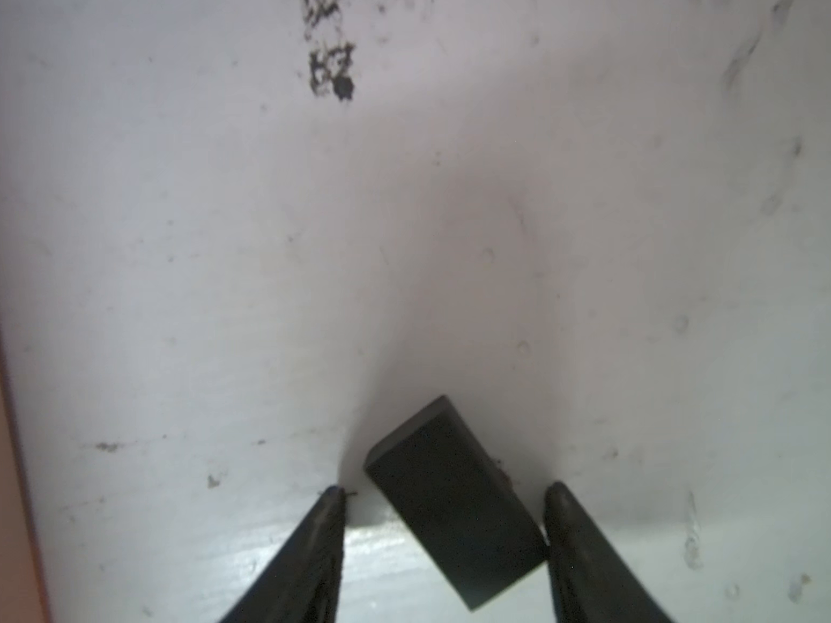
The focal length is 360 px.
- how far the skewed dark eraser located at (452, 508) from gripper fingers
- around 0.9 centimeters
